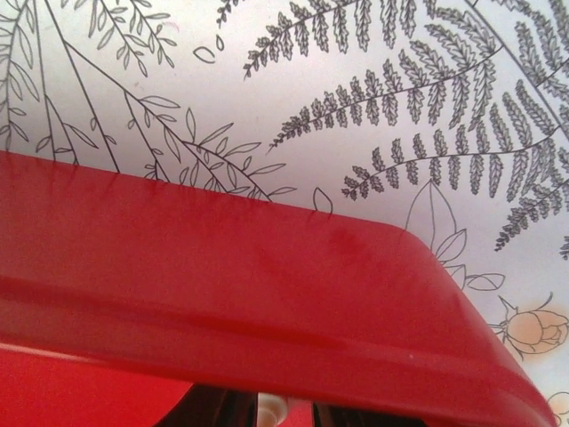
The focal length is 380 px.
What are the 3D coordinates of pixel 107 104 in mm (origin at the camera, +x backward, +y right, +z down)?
(-92, -43, -26)

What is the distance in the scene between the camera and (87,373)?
4.68 inches

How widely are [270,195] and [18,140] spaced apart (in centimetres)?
6.5

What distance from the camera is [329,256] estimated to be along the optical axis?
7.9 cm

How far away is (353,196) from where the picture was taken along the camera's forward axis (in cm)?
10.0

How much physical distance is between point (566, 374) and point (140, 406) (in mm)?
137

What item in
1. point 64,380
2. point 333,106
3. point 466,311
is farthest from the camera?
point 64,380

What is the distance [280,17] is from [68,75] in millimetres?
52

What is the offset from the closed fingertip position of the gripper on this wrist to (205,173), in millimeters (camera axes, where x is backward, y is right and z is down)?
(-3, -22, -45)

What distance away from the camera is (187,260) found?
6.7cm

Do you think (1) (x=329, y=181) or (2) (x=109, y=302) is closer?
(2) (x=109, y=302)

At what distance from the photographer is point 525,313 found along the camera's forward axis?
0.366 feet

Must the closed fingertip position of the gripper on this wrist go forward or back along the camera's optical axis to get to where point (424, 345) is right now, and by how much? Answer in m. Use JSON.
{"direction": "back", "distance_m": 0.036}

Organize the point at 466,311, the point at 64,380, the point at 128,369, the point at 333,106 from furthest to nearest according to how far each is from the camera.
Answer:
the point at 64,380
the point at 333,106
the point at 466,311
the point at 128,369

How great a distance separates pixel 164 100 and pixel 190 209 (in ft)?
0.092

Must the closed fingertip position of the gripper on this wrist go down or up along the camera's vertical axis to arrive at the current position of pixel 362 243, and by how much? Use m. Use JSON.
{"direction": "up", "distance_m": 0.028}

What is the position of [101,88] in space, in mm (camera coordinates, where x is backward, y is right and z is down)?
(-91, -44, -30)

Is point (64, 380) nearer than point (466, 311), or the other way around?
point (466, 311)

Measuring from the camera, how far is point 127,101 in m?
0.092

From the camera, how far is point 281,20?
85 millimetres

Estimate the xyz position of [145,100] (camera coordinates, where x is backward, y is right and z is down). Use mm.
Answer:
(-92, -34, -27)

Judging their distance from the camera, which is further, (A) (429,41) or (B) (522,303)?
(B) (522,303)

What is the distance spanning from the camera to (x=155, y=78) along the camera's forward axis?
0.090m

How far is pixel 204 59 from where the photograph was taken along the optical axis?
88mm

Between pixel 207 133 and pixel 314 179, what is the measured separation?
2.9 cm

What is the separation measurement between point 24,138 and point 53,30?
28 mm

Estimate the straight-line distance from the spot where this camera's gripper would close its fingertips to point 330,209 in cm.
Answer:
3.8
